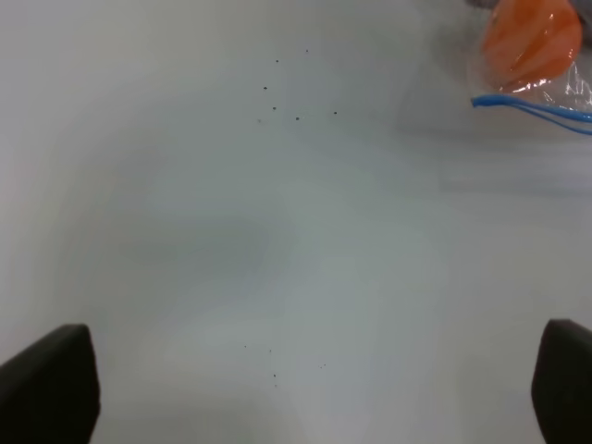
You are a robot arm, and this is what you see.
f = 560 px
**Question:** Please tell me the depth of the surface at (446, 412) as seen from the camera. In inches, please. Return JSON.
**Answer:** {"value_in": 14}

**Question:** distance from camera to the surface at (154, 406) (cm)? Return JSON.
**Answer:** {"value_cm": 35}

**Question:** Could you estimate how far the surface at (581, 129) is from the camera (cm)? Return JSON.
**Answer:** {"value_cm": 46}

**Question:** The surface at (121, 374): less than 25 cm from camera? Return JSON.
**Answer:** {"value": false}

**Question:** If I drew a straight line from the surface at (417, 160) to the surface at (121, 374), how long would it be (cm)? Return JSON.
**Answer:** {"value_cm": 27}

